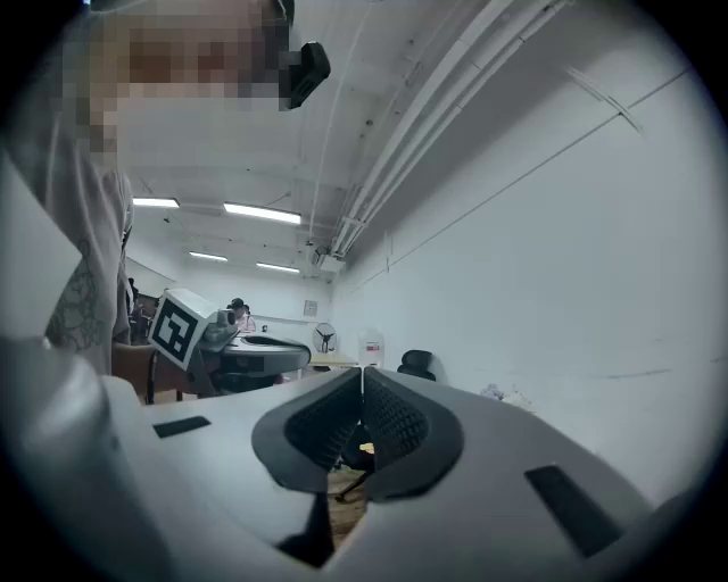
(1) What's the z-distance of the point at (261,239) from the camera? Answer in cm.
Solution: Its depth is about 403.8 centimeters.
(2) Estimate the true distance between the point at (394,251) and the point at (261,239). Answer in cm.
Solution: I'd say 373.9 centimeters.
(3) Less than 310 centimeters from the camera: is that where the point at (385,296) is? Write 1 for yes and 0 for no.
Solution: 1
